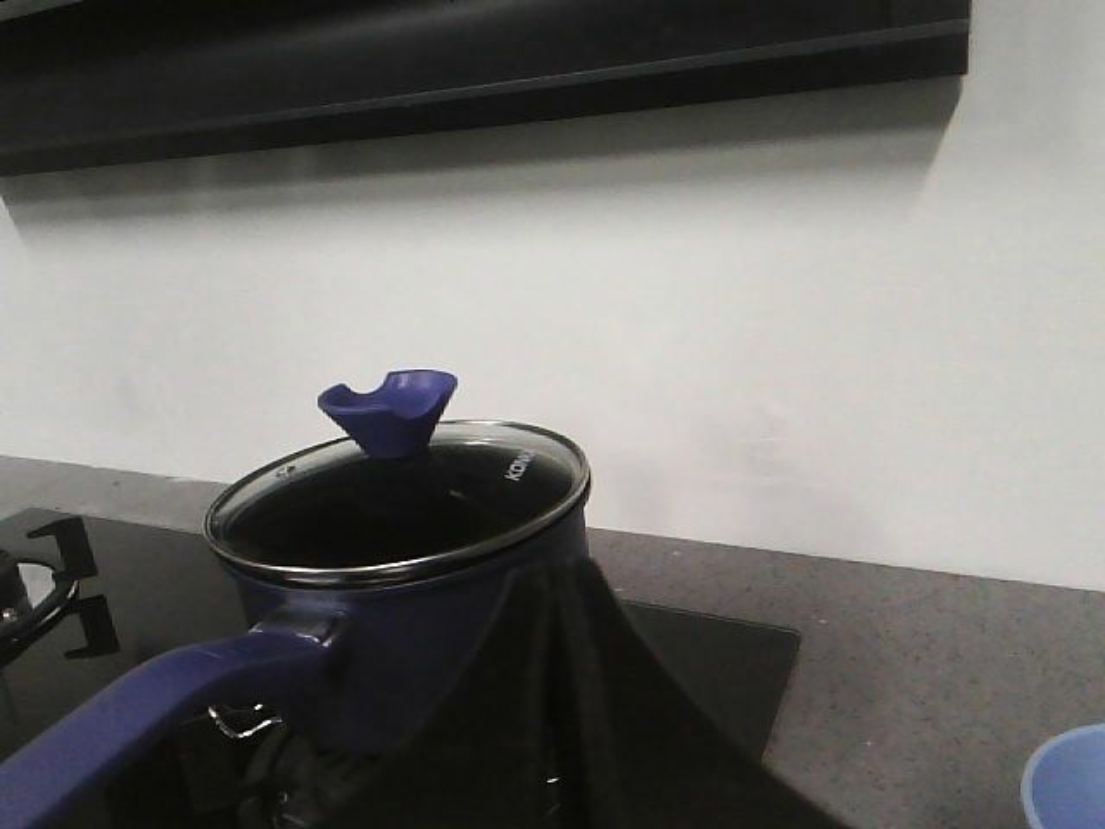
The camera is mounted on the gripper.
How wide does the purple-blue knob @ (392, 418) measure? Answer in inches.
It's about 1.9 in across.
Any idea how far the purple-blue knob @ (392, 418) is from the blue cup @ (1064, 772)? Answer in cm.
approx 26.4 cm
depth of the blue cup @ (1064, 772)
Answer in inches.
10.2 in or so.
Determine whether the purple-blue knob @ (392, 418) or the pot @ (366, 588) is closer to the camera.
It looks like the pot is nearer.
